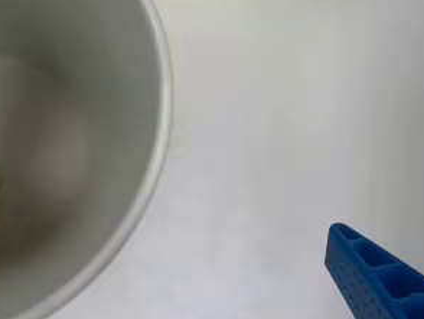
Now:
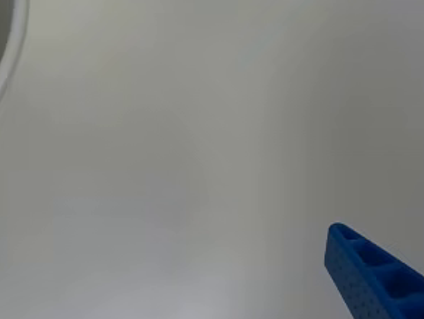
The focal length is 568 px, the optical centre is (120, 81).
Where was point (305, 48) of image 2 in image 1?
[402, 39]
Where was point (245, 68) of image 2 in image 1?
[341, 63]
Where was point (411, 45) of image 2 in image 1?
out of view
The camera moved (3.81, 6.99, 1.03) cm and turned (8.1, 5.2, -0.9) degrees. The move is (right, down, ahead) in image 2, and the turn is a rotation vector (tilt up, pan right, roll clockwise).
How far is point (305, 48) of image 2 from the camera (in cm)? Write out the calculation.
Same point in image 1: (402, 39)
Lens distortion: small
Without the rotation = (402, 39) rotated by (-8.1, -5.2, 0.9) degrees = (340, 123)
Shift in y = 123 - 48 = 75 px
Pixels from centre = 123 - 81 = 42 px
Depth = (focal length × move down - pixels from centre × move ahead) / shift = (568 × 6.99 - 42 × 1.03) / 75 = (3970.32 - 43.26) / 75 = 3927.06 / 75 = 52.4 cm
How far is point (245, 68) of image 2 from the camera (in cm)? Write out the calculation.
Same point in image 1: (341, 63)
Lens distortion: small
Without the rotation = (341, 63) rotated by (-8.1, -5.2, 0.9) degrees = (284, 146)
Shift in y = 146 - 68 = 78 px
Pixels from centre = 146 - 81 = 65 px
Depth = (focal length × move down - pixels from centre × move ahead) / shift = (568 × 6.99 - 65 × 1.03) / 78 = (3970.32 - 66.95) / 78 = 3903.37 / 78 = 50.0 cm
